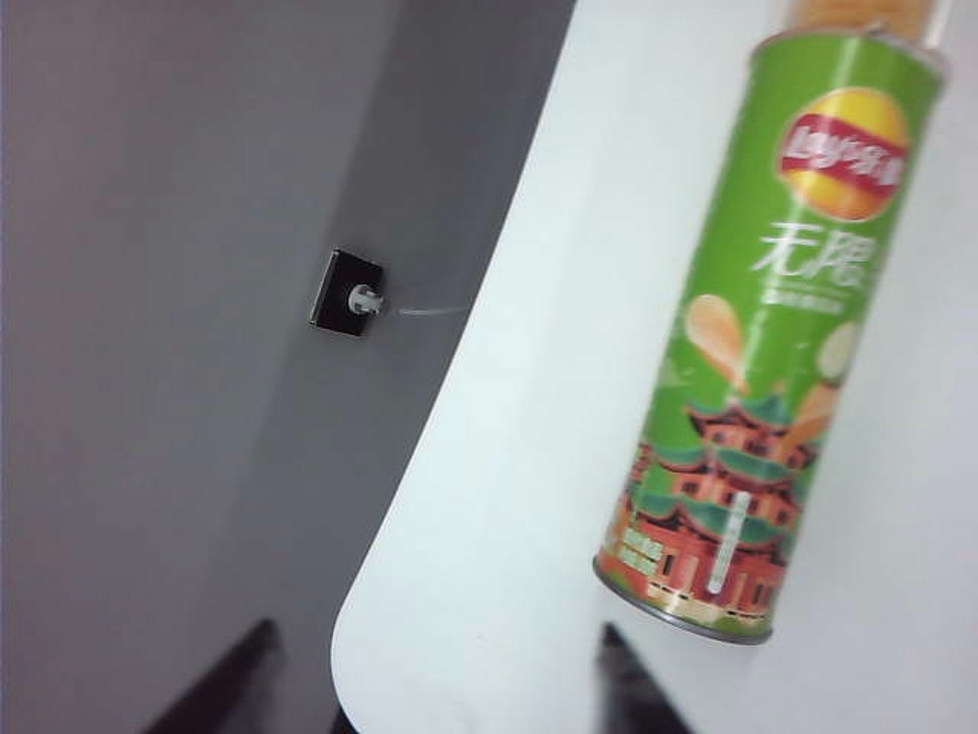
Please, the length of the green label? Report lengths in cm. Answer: 20.3
